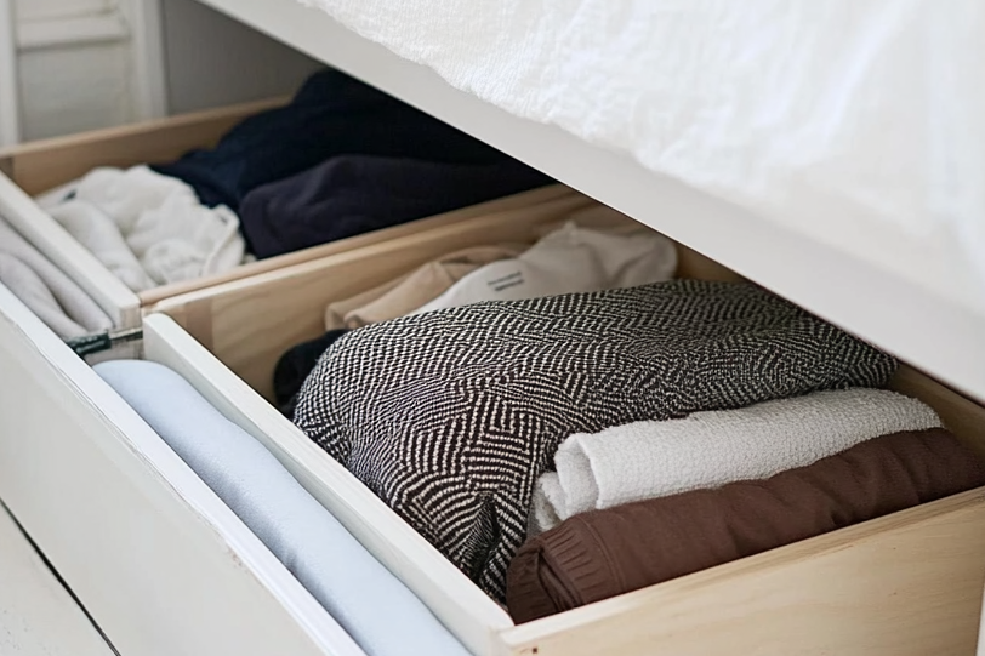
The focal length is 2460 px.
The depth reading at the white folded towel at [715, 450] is 1.68 m.
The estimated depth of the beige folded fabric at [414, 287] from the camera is 1.98 m.
